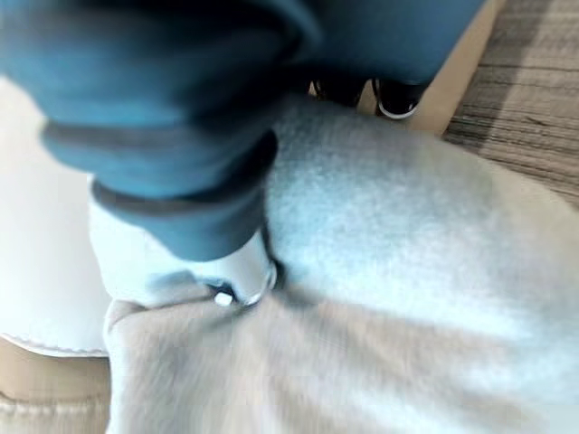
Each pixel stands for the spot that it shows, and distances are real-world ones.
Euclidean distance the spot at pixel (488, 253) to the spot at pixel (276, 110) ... 8.1 cm
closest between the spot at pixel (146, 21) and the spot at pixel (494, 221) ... the spot at pixel (146, 21)
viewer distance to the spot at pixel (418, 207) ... 9.2 cm
